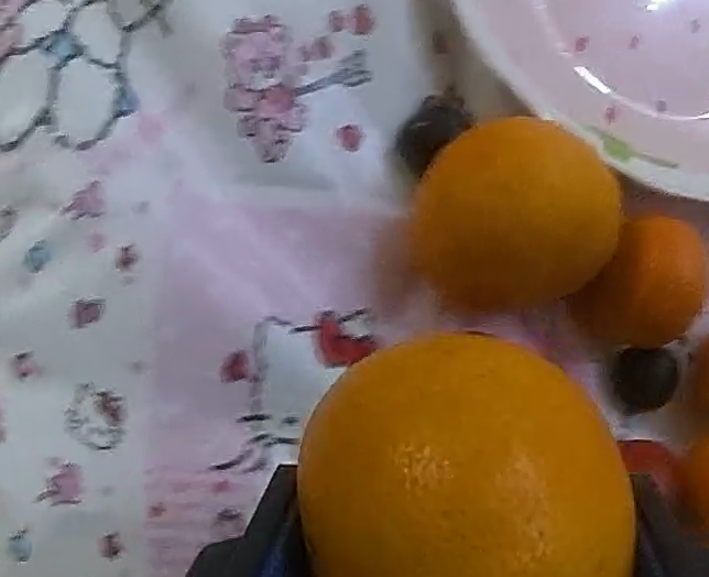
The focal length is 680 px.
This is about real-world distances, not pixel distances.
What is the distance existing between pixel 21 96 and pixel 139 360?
0.09m

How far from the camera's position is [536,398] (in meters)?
0.10

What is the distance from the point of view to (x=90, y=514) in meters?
0.17

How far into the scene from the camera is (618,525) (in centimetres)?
8.9

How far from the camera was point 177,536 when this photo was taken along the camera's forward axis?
0.18 meters

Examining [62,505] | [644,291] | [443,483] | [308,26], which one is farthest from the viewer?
[308,26]

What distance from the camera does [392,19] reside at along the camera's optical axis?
235mm

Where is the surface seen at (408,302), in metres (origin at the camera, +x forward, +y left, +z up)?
(0.214, -0.017, -0.004)

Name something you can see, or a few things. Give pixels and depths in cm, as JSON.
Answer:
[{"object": "patterned bedspread", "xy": [41, 227], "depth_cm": 18.8}, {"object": "dark grapes", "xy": [644, 378], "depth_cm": 21.3}]

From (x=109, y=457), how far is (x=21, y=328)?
46mm

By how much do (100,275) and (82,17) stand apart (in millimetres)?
92

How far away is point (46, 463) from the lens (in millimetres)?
176

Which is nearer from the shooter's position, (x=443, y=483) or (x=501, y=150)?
(x=443, y=483)

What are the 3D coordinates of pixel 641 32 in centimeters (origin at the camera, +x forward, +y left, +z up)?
(25.6, -11.8, 11.1)

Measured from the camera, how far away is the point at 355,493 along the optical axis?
0.09m

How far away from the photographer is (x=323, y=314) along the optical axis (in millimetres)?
206

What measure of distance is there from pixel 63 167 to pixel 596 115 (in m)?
0.19

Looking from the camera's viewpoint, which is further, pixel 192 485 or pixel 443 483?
pixel 192 485
